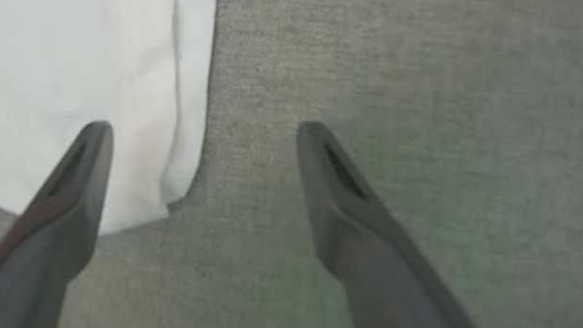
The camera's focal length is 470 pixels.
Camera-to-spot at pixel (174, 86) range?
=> Approximately 4.6 inches.
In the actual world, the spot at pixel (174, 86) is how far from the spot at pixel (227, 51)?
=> Straight line: 0.7 inches.
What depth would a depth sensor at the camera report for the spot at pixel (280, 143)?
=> 4.8 inches or so.
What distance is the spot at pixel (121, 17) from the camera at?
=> The spot at pixel (121, 17) sits about 4.5 inches away.
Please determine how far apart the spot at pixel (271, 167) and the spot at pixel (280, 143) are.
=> Looks like 0.3 inches.
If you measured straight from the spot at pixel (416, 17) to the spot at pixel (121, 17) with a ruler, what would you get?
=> About 3.0 inches.
